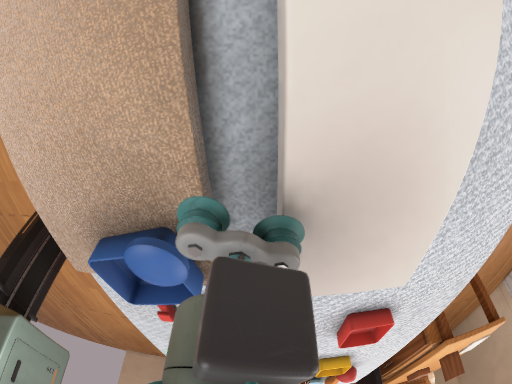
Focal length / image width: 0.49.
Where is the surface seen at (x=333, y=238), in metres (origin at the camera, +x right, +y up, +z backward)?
(0.058, -0.035, -0.180)

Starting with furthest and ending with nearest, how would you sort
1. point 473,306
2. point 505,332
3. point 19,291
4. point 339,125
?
point 473,306 > point 505,332 > point 19,291 > point 339,125

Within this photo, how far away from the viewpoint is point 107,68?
137 millimetres

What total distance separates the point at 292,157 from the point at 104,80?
0.138 m

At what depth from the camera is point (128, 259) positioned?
0.594 ft

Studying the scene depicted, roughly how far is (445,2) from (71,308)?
4.088m

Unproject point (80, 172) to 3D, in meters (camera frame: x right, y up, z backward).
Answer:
(-0.156, 0.017, -0.187)

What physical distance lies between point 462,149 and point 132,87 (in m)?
0.229

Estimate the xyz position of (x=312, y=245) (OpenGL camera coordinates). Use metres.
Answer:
(0.043, -0.040, -0.184)

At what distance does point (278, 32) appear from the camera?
0.463 ft

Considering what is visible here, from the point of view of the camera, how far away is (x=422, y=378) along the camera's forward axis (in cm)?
184.8

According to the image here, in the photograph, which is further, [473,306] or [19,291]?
[473,306]

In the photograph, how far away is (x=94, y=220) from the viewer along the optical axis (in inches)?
8.72

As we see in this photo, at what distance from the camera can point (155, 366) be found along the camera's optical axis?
3.244m

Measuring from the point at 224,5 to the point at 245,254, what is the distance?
0.160 meters

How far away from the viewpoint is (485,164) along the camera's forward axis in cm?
20.1

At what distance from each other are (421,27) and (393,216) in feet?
0.422

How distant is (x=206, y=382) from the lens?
0.061 m

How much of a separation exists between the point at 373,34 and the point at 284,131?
0.233ft

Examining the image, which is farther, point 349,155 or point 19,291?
point 19,291

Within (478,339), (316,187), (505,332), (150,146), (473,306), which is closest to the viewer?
(316,187)

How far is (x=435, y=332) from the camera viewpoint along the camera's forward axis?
4.242 feet

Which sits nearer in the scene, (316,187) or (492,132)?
(316,187)
